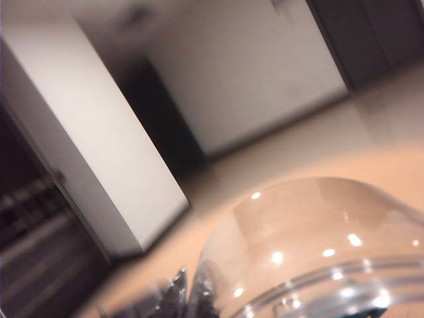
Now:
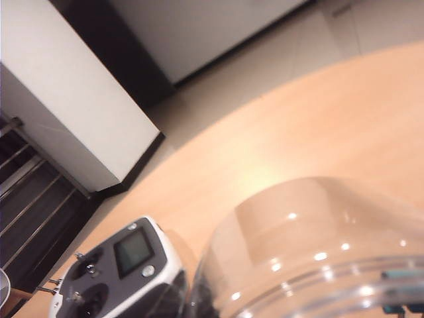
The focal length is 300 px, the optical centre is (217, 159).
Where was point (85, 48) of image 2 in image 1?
[134, 119]
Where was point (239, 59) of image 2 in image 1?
[272, 142]
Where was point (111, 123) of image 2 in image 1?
[144, 188]
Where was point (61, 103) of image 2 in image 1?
[103, 164]
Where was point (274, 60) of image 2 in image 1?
[307, 146]
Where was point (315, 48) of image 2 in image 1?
[348, 139]
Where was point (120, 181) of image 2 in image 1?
[141, 246]
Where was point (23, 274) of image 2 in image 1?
out of view
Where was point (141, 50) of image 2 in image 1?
[183, 125]
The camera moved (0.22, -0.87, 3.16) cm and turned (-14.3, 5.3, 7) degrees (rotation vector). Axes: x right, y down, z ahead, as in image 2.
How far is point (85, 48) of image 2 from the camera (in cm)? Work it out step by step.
Match in image 1: (134, 119)
Lens distortion: small
Corrected for the turn = (134, 119) rotated by (14.3, -5.3, -7) degrees = (87, 50)
Shift in x = 87 - 85 = 2 px, too small to triangulate
Depth by eye ≈ 337.4 cm
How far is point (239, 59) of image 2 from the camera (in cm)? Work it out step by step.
Match in image 1: (272, 142)
Lens distortion: small
Corrected for the turn = (272, 142) rotated by (14.3, -5.3, -7) degrees = (238, 60)
Shift in x = 238 - 239 = -1 px, too small to triangulate
Depth by eye ≈ 491.5 cm
